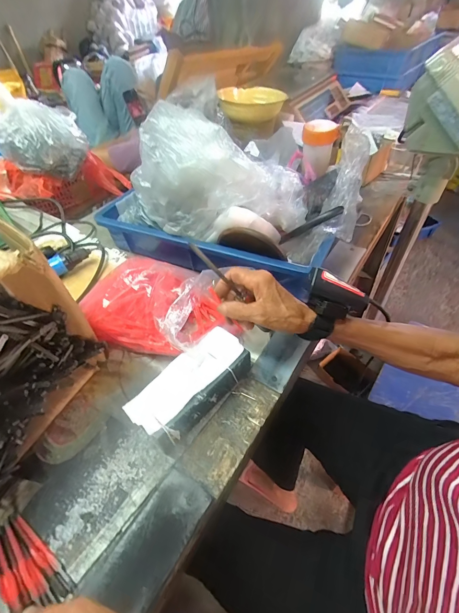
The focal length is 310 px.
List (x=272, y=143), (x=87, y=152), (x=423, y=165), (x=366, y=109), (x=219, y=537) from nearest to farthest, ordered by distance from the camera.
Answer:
1. (x=219, y=537)
2. (x=423, y=165)
3. (x=272, y=143)
4. (x=87, y=152)
5. (x=366, y=109)

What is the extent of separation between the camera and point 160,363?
44.4cm

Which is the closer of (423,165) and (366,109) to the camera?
(423,165)

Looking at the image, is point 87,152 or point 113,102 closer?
point 87,152

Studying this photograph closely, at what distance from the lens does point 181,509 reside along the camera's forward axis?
0.312 m

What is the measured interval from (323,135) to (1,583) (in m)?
0.832

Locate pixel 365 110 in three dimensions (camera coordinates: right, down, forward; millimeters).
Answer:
(481, -692, 1090)

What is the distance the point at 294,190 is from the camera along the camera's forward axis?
0.548 metres

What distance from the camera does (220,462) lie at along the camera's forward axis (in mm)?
351

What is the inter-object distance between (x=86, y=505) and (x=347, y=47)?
4.970ft

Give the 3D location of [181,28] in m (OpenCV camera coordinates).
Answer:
(-0.291, -1.680, 1.861)

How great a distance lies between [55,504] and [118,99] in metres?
1.502

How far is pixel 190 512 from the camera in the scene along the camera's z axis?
0.310 metres

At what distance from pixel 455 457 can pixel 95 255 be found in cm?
63.0

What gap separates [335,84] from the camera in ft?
3.719

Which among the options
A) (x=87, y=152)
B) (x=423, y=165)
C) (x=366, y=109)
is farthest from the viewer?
(x=366, y=109)

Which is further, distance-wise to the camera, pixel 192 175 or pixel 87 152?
pixel 87 152

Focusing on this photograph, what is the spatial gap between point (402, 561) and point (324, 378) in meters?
0.837

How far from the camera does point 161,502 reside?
1.041 feet

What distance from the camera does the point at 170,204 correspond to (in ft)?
1.652

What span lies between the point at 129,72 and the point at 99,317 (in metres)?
1.346

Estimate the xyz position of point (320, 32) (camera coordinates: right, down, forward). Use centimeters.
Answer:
(33.8, -101.8, 114.8)

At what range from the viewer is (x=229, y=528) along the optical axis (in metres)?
0.445
